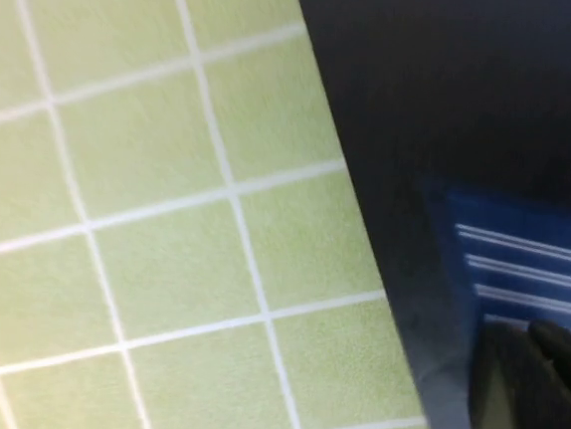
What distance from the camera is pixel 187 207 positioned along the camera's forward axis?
207 mm

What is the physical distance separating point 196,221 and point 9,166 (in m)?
0.073

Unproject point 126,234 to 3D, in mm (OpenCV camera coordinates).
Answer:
(-56, 7, 213)

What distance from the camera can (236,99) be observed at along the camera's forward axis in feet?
0.652

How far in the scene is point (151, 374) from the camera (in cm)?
21.6

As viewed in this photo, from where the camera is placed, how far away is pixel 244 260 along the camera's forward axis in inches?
8.10

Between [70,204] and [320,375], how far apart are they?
0.352ft

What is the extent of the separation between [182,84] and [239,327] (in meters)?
0.086

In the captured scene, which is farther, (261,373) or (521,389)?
(261,373)

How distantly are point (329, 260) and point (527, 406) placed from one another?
119mm

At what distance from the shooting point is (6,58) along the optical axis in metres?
0.217

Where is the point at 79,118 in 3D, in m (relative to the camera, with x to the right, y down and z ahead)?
(-0.072, -0.034, 0.212)

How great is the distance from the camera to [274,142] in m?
0.198

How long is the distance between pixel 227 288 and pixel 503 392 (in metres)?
0.130

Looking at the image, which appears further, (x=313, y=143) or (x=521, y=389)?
(x=313, y=143)

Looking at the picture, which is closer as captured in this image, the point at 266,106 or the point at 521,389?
the point at 521,389

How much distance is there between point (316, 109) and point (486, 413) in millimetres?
115

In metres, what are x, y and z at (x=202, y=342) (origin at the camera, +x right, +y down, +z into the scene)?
(-0.029, 0.045, 0.212)

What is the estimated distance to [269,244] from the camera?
0.664 ft

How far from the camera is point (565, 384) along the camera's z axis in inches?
3.50

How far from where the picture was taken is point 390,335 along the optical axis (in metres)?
0.196
